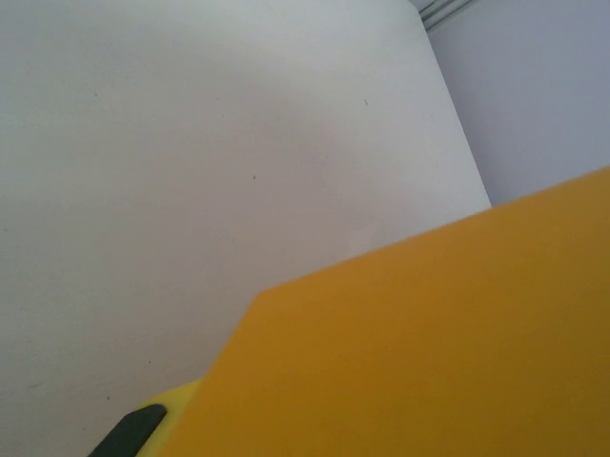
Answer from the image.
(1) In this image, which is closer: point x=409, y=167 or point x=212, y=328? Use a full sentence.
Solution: From the camera's viewpoint, the closer of point x=409, y=167 and point x=212, y=328 is point x=212, y=328.
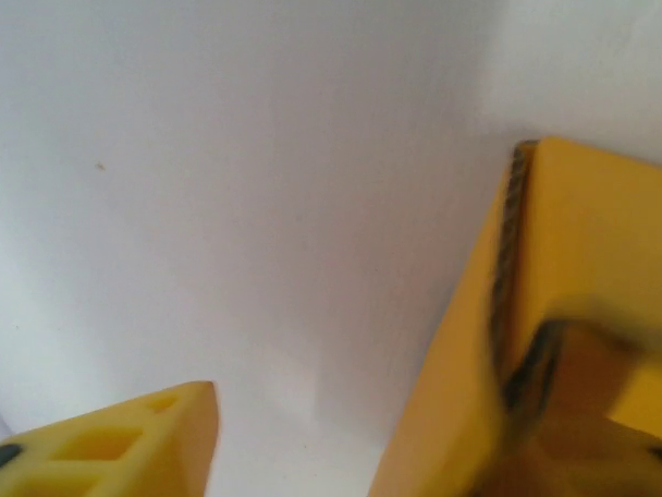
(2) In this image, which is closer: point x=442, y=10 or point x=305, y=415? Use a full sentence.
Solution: From the camera's viewpoint, the closer of point x=442, y=10 and point x=305, y=415 is point x=442, y=10.
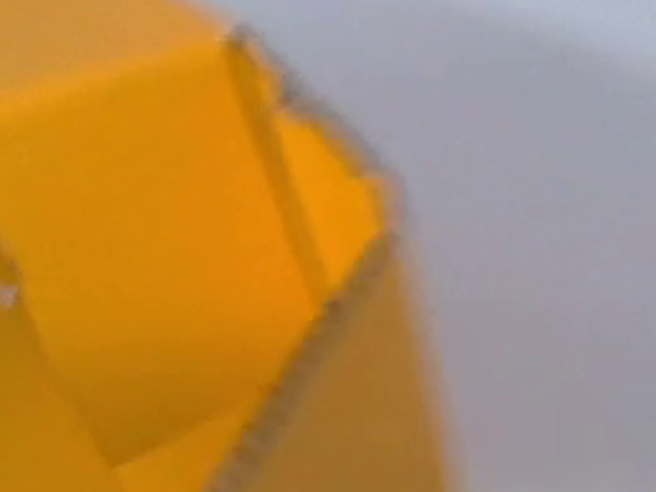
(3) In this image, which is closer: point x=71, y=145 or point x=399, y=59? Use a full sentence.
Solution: From the camera's viewpoint, the closer of point x=71, y=145 and point x=399, y=59 is point x=71, y=145.
